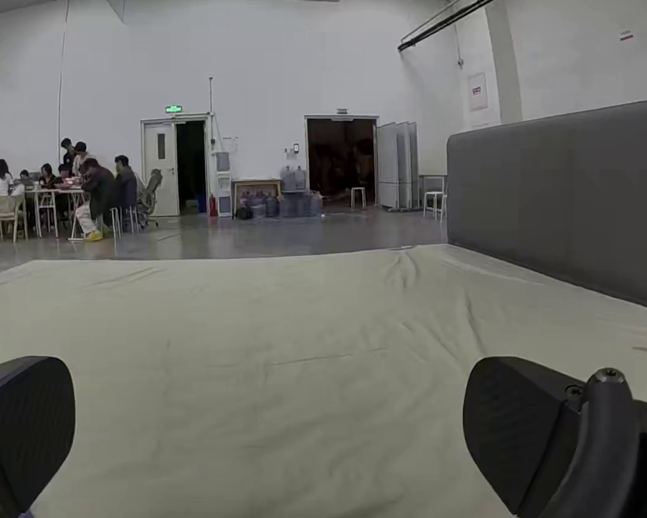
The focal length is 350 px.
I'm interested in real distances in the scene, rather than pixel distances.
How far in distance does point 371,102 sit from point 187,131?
13.706ft

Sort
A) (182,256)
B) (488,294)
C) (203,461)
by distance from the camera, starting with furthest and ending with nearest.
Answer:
1. (182,256)
2. (488,294)
3. (203,461)

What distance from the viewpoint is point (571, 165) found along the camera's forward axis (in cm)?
87.1

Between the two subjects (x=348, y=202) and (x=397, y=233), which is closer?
(x=397, y=233)

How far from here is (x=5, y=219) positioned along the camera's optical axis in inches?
141.23

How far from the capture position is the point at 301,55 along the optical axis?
6614 millimetres

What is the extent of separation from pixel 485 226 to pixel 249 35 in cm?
702.1

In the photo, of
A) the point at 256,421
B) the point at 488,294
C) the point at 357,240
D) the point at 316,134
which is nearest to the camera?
the point at 256,421

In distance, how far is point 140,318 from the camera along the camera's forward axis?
801 millimetres

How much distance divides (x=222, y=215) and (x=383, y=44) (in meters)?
5.445

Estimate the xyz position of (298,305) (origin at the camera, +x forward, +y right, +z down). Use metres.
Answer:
(0.949, -0.066, 0.127)

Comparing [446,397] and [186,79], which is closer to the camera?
[446,397]

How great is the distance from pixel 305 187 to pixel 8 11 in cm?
853.3

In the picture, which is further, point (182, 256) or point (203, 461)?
point (182, 256)

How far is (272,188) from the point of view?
21.999 feet

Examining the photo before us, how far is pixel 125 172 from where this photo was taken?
455.0 cm

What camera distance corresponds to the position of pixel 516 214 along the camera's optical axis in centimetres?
115.7

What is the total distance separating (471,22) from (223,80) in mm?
6216

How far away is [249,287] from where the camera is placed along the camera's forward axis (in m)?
1.082

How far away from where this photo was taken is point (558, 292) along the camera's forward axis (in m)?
0.897

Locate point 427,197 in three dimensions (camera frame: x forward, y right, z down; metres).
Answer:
(7.077, 2.213, -1.219)

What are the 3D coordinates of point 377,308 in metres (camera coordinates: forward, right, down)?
(0.920, 0.144, 0.132)

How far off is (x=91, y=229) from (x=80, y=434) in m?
4.719
